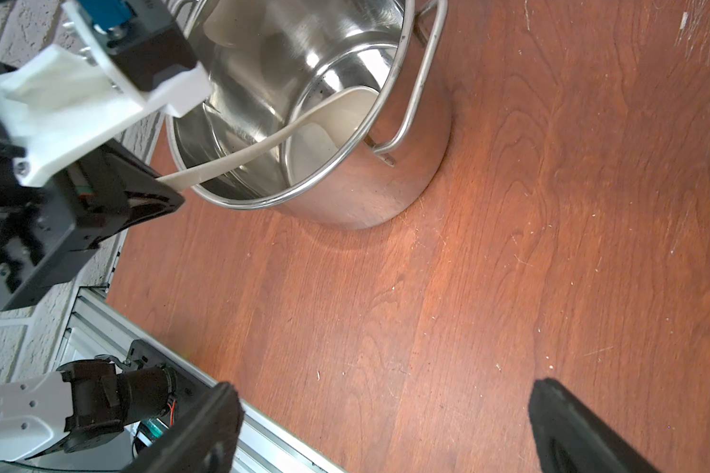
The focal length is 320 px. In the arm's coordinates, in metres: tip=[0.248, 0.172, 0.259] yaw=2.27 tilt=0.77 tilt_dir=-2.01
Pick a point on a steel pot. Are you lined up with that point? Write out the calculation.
Steel pot: at (303, 25)
Spot straight below the gripper: (484, 327)
Gap right in the image: about -0.188 m
Gap up in the image: about 0.332 m
Image right, in the arm's axes = (cos(yaw), sin(yaw)) = (cos(2.27), sin(2.27)) = (-0.644, 0.765)
Image up, in the arm's axes = (-sin(yaw), cos(yaw)) = (-0.765, -0.644)
Move = gap right * image right + gap up * image up = -0.188 * (-0.644, 0.765) + 0.332 * (-0.765, -0.644) = (-0.133, -0.358) m
Goal = tip + move = (0.248, 0.172) + (-0.133, -0.358) = (0.115, -0.186) m
Distance to move = sqrt((-0.133)^2 + (-0.358)^2) = 0.382 m
Lined up (within 0.02 m)? 0.382 >= 0.02, so no
